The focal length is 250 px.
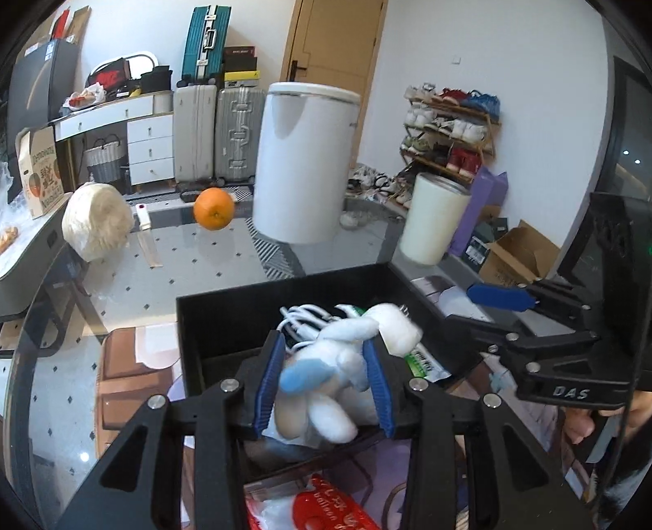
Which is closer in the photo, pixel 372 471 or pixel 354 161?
pixel 372 471

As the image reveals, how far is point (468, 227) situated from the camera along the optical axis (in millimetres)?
1297

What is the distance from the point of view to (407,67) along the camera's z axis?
5.397 feet

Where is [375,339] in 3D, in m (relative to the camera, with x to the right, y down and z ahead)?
(0.021, 0.032, 0.106)

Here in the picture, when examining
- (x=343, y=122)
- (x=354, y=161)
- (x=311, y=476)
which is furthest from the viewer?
(x=354, y=161)

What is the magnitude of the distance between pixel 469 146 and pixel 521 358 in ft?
5.010

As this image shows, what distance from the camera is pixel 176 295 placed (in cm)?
23.9

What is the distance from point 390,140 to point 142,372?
2.425 meters

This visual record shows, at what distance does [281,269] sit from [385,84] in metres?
2.471

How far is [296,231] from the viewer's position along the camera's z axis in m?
0.360

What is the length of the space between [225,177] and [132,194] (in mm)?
756

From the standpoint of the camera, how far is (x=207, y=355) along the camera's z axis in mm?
177

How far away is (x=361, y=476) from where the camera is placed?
0.128 meters

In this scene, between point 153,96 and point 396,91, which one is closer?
point 153,96

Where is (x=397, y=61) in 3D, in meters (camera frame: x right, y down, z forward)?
(0.659, -1.895, 1.709)

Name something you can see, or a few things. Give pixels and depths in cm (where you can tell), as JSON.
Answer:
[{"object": "red packet", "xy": [326, 508]}, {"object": "open black box", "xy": [228, 314], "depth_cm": 16.5}]

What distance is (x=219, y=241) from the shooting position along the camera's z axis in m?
0.340

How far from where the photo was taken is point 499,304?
0.168m
